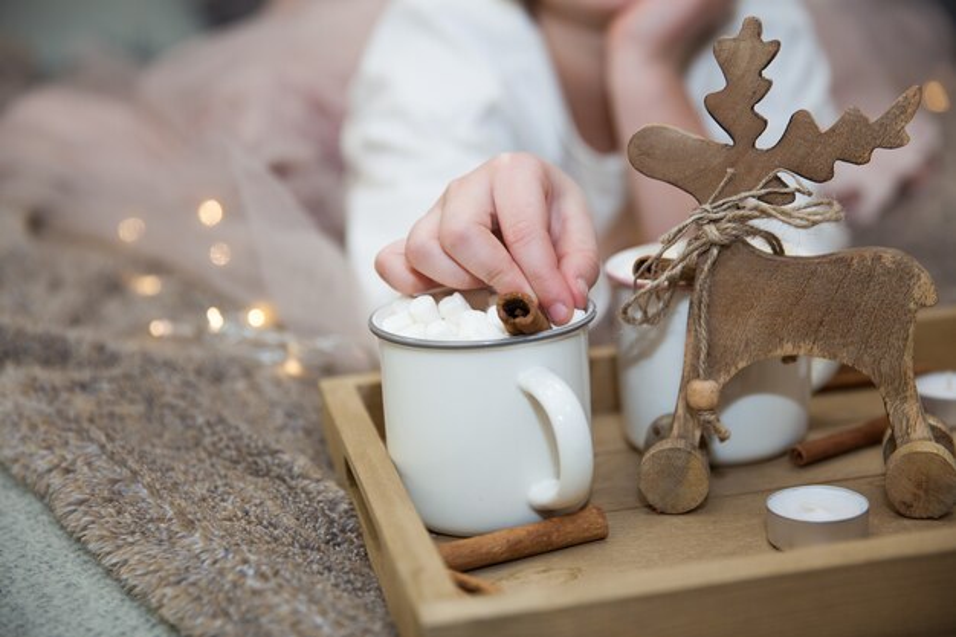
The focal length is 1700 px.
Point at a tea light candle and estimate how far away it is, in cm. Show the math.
Position in the image: (816, 515)
Edge pixels: (767, 520), (868, 510)
Apparent span = √((868 - 767)² + (520 - 510)²) = 101 px
Real span ≈ 3.8 cm
Depth = focal length · real span / apparent span = 1700 · 3.8 / 101 = 64.0 cm
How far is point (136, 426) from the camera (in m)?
0.822
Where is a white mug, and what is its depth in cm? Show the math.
Position in the image: (489, 423)
Edge pixels: (382, 399), (590, 445)
Apparent span = √((590 - 382)² + (445 - 399)²) = 213 px
Real span ≈ 8.0 cm
Depth = focal length · real span / apparent span = 1700 · 8.0 / 213 = 63.8 cm
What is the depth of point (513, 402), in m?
0.634
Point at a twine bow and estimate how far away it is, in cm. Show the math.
Position in the image: (706, 254)
Edge pixels: (654, 324), (788, 171)
Apparent span = √((788 - 654)² + (324 - 171)²) = 203 px
Real span ≈ 7.7 cm
Depth = focal length · real span / apparent span = 1700 · 7.7 / 203 = 64.5 cm
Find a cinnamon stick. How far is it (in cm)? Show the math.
Position in the image: (526, 539)
Edge pixels: (443, 558), (607, 521)
Apparent span = √((607 - 443)² + (558 - 521)²) = 168 px
Real span ≈ 6.3 cm
Depth = focal length · real span / apparent span = 1700 · 6.3 / 168 = 63.8 cm
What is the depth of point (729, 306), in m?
0.653
